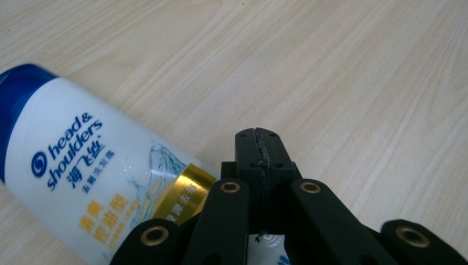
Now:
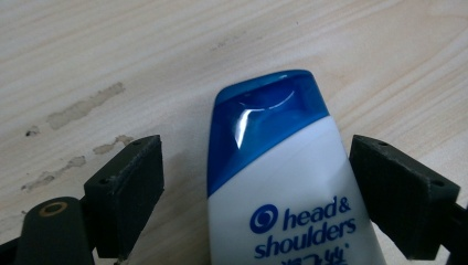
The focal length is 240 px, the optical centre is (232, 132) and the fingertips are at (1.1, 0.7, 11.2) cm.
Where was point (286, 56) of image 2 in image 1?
[84, 62]
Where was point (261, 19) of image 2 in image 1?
[58, 40]
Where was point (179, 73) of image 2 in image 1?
out of view
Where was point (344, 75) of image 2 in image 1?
[132, 62]
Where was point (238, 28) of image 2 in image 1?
[40, 51]
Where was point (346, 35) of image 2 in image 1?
[131, 34]
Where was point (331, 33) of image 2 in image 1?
[120, 35]
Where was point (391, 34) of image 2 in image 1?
[165, 25]
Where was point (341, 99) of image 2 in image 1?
[132, 80]
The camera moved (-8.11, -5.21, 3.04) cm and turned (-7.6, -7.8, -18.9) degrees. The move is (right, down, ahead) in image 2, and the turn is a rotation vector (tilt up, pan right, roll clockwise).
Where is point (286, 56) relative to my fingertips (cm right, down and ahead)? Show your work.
In image 1: (84, 62)
Lens distortion: small
With the camera's turn undone = (84, 62) rotated by (7.6, 7.8, 18.9) degrees = (153, -7)
Shift in x = 153 - 286 = -133 px
Pixels from centre = 153 - 232 = -79 px
Depth = (focal length * move right - pixels from centre * move ahead) / shift = (240 * (-8.11) - (-79) * 3.04) / (-133) = (-1946.4 - (-240.16)) / (-133) = -1706.24 / (-133) = 12.8 cm
Right of the camera = (x - centre x) * depth / focal length = (286 - 232) * 12.8 / 240 = 2.9 cm
Down from the camera = (y - centre y) * depth / focal length = (56 - 132) * 12.8 / 240 = -4.1 cm
From the fingertips = (right, down, depth) - fingertips = (2.9, -4.1, 12.8) - (1.1, 0.7, 11.2) = (1.8, -4.8, 1.6) cm
Is that point where the fingertips would close? no
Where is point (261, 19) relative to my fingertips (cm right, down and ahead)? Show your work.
In image 1: (58, 40)
Lens distortion: small
With the camera's turn undone = (58, 40) rotated by (7.6, 7.8, 18.9) degrees = (135, -37)
Shift in x = 135 - 261 = -126 px
Pixels from centre = 135 - 232 = -97 px
Depth = (focal length * move right - pixels from centre * move ahead) / shift = (240 * (-8.11) - (-97) * 3.04) / (-126) = (-1946.4 - (-294.88)) / (-126) = -1651.52 / (-126) = 13.1 cm
Right of the camera = (x - centre x) * depth / focal length = (261 - 232) * 13.1 / 240 = 1.6 cm
Down from the camera = (y - centre y) * depth / focal length = (19 - 132) * 13.1 / 240 = -6.2 cm
From the fingertips = (right, down, depth) - fingertips = (1.6, -6.2, 13.1) - (1.1, 0.7, 11.2) = (0.5, -6.9, 1.9) cm
Is that point where the fingertips would close? no
